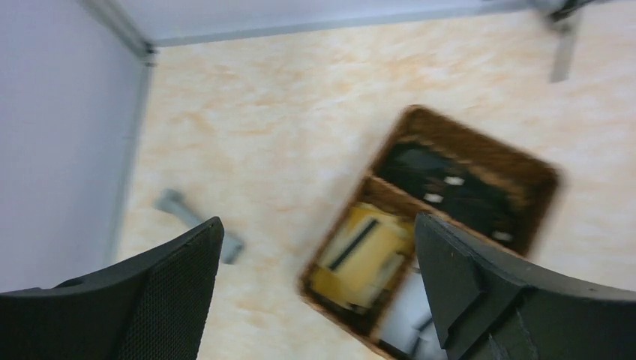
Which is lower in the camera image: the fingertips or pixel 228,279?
Pixel 228,279.
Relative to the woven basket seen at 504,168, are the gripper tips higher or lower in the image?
Lower.
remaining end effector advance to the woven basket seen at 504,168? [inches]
Around 7.1 in.
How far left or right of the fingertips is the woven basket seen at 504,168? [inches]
Right 8.6 in.
